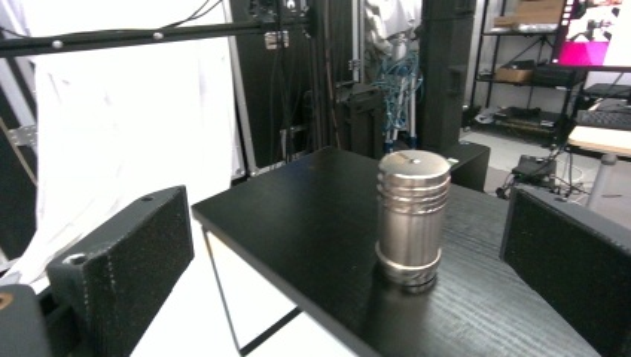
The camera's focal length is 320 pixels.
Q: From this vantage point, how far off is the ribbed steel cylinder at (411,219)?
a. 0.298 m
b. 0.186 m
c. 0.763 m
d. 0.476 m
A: b
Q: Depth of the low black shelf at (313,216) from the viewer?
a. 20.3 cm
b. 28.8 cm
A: b
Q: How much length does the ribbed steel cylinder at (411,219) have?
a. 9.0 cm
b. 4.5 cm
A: a
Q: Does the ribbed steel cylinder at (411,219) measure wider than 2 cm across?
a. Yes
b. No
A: a
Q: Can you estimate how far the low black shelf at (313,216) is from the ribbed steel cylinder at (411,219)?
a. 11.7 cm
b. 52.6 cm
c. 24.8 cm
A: a
